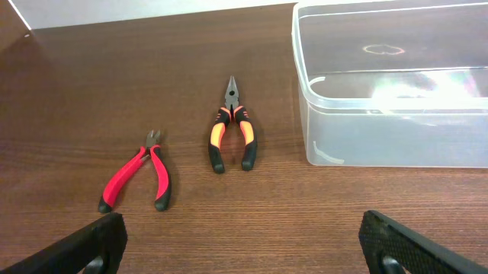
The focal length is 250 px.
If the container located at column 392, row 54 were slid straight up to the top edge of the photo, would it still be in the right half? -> yes
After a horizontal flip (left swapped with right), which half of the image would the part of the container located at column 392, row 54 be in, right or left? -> left
